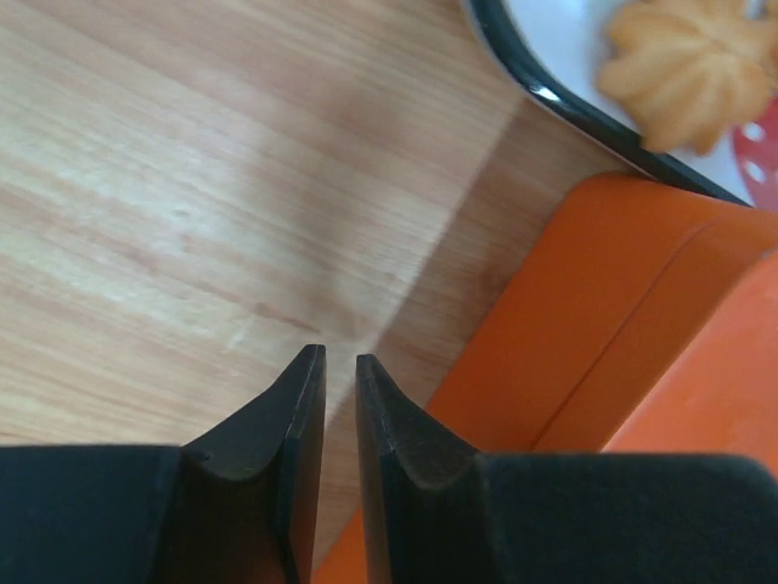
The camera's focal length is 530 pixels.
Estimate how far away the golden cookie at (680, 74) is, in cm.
12.3
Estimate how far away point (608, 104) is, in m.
0.125
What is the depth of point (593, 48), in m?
0.125
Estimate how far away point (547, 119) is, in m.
0.137
